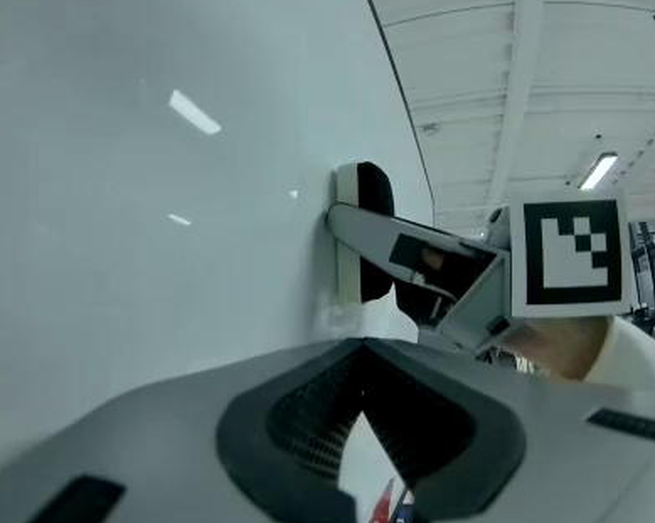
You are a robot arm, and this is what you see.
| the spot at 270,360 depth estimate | 3.6 inches |
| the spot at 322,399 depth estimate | 3.3 inches |
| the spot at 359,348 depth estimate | 4.0 inches |
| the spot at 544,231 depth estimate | 3.8 inches |
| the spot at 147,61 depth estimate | 2.8 inches |
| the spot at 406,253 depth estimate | 6.1 inches |
